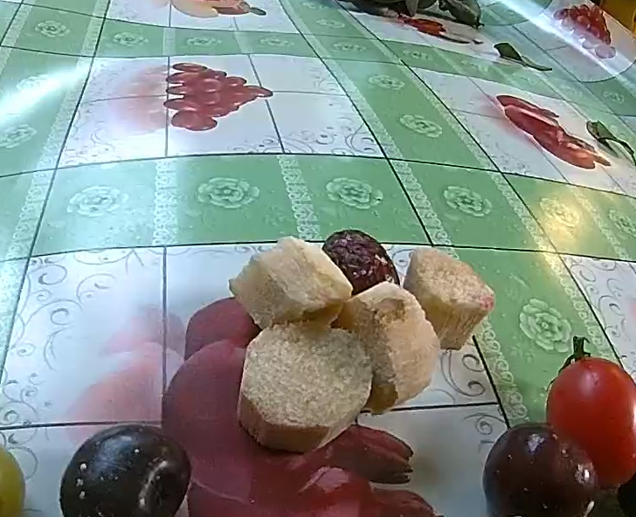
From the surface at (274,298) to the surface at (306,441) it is 3.7 centimeters.
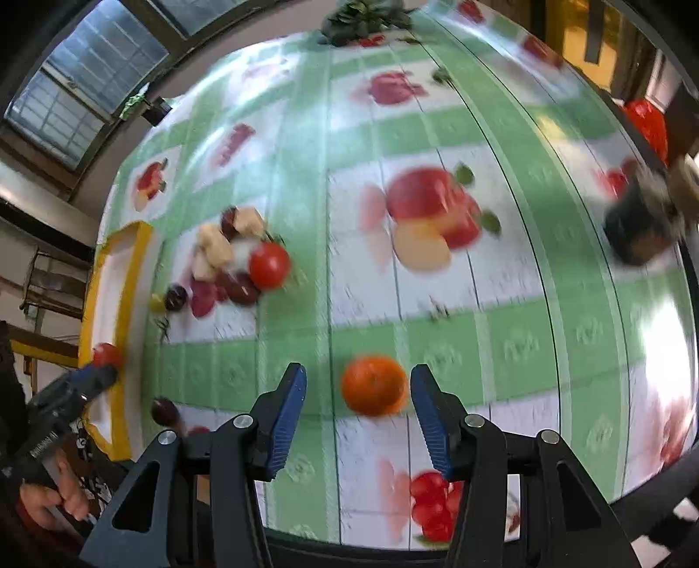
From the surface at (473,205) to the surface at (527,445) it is 15.8 centimeters.
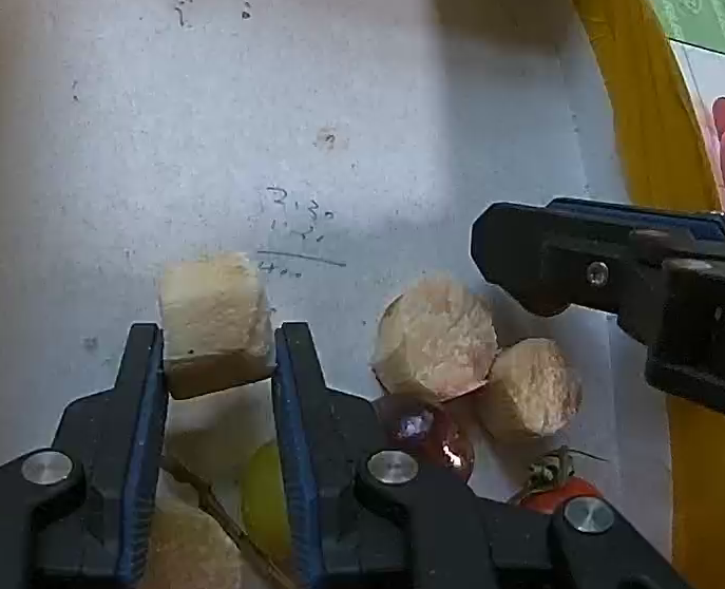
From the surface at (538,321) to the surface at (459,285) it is 3.8 centimeters.
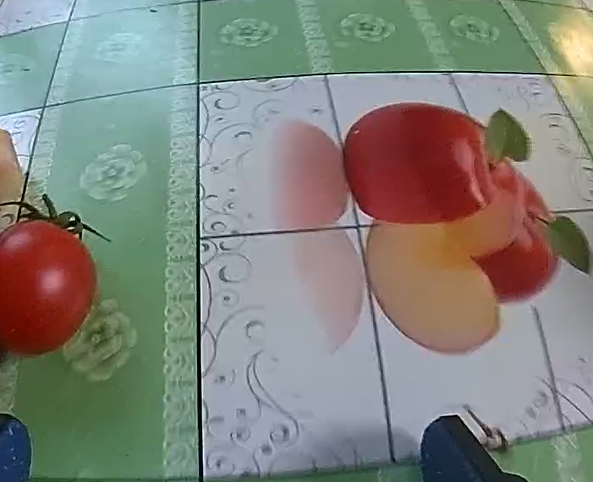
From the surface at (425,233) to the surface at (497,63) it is 9.6 centimeters.
